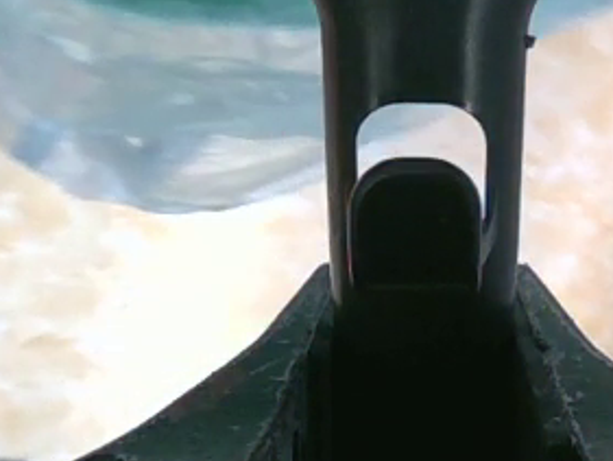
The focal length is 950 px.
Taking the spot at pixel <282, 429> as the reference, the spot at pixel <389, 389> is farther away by 1.2 inches.
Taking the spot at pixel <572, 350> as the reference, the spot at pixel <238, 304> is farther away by 14.7 inches.
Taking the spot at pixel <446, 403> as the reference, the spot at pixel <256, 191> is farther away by 6.5 inches.
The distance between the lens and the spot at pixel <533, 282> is 5.2 inches.
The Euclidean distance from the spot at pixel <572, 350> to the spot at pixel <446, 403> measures 0.8 inches.
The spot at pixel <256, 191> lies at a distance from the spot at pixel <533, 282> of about 6.2 inches.
